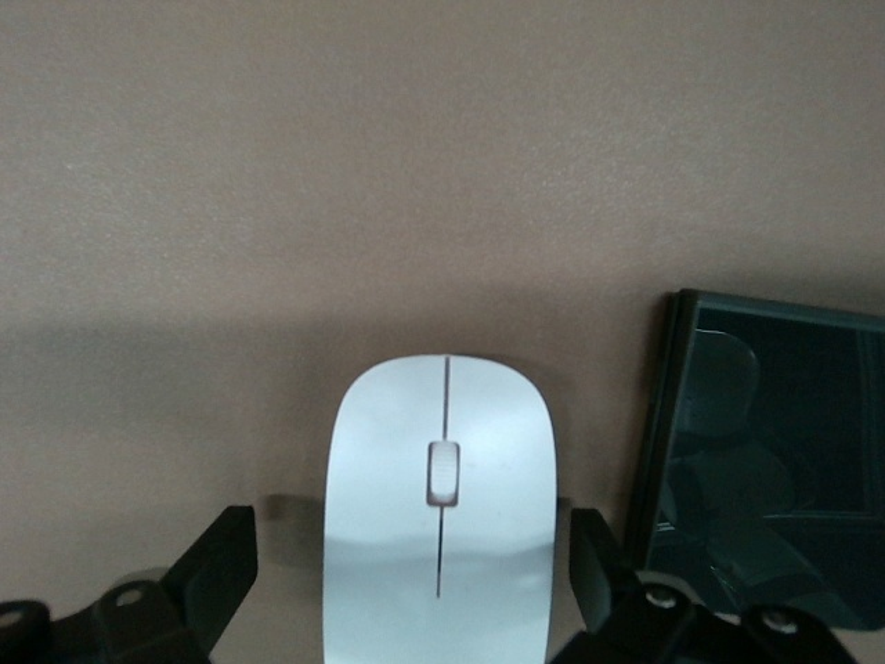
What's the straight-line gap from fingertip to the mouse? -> I estimate 4.3 cm.
